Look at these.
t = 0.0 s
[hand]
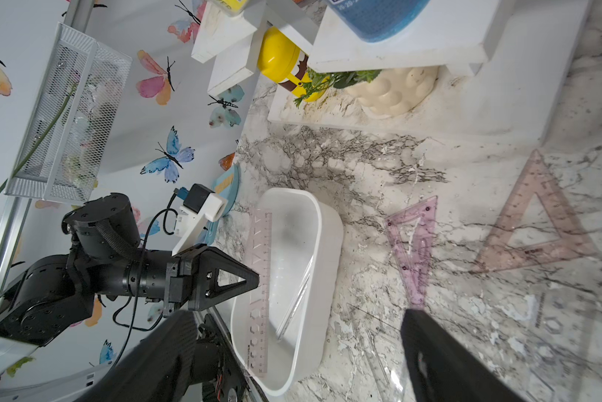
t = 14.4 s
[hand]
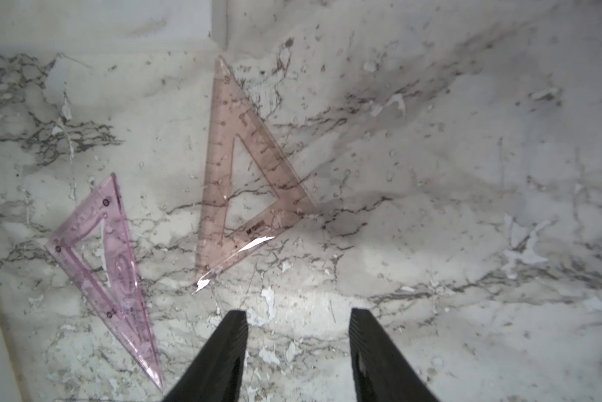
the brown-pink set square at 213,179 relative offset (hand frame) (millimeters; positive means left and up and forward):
[+43, +30, +59]
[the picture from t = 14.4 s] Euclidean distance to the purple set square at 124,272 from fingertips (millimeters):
118
